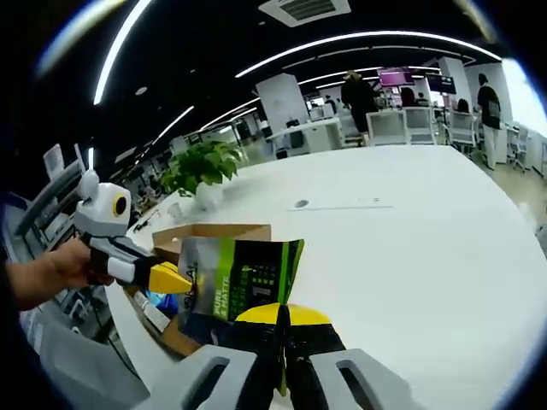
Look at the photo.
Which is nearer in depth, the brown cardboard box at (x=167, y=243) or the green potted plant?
The brown cardboard box

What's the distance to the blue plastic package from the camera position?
272 mm

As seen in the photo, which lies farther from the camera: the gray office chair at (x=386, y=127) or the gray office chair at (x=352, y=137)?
The gray office chair at (x=352, y=137)

